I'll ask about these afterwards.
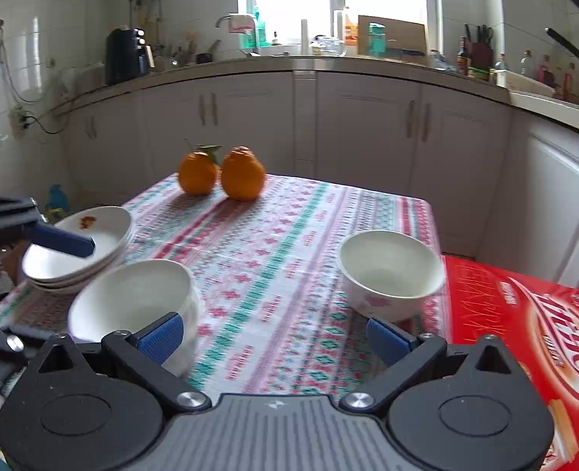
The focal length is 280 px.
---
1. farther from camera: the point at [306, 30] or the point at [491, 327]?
The point at [306, 30]
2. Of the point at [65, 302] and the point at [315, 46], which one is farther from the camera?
The point at [315, 46]
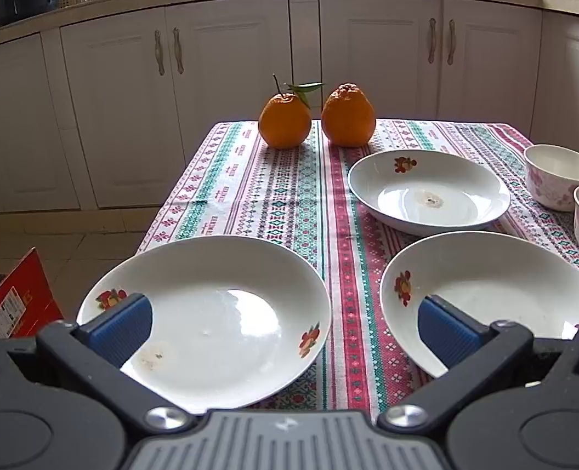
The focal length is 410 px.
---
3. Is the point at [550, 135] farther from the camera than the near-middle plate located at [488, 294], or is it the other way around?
The point at [550, 135]
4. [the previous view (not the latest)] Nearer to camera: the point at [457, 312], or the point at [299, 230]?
The point at [457, 312]
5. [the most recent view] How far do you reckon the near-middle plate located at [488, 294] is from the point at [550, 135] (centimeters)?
113.0 centimeters
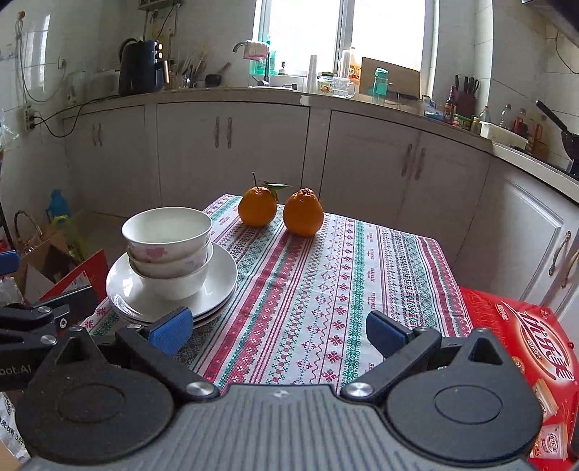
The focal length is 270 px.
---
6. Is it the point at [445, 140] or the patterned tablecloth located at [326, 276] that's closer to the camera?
The patterned tablecloth located at [326, 276]
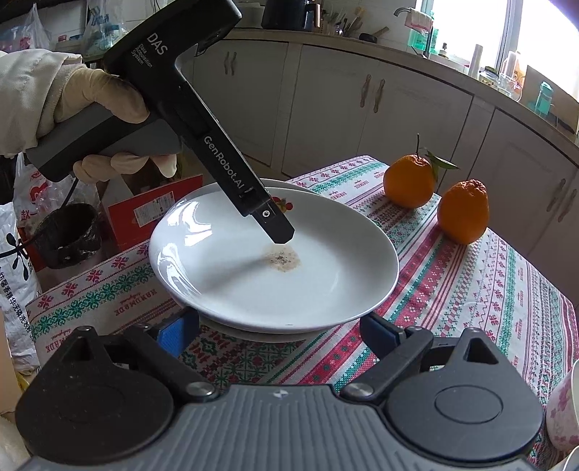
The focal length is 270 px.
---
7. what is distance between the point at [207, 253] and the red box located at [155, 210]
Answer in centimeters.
61.7 centimeters
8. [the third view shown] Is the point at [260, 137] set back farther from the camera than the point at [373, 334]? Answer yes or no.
Yes
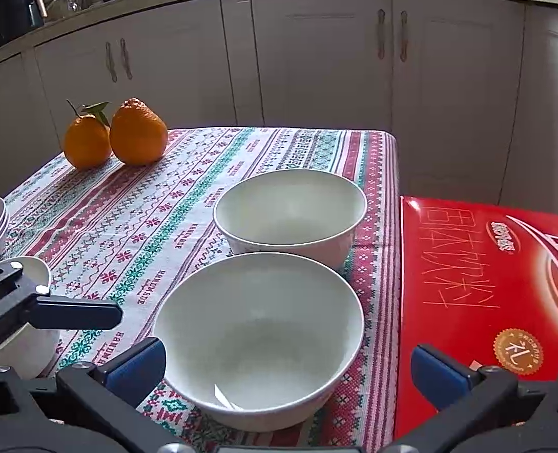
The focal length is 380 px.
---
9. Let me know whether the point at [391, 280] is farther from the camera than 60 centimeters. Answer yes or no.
No
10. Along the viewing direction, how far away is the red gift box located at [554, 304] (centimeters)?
24.5 centimeters
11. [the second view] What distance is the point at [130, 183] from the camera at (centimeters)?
136.0 centimeters
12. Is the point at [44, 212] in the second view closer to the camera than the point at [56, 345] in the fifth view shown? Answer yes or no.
No
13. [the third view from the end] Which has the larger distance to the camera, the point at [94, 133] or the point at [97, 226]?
The point at [97, 226]
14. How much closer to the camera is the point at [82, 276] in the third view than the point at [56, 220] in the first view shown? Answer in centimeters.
34.7 centimeters
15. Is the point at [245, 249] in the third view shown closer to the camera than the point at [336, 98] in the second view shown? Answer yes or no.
Yes
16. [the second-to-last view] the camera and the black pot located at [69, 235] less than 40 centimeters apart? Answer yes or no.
No
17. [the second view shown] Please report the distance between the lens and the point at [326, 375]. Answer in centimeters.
26.4 centimeters
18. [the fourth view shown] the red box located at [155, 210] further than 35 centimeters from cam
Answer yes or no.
Yes
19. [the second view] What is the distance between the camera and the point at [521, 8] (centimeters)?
100.2 centimeters
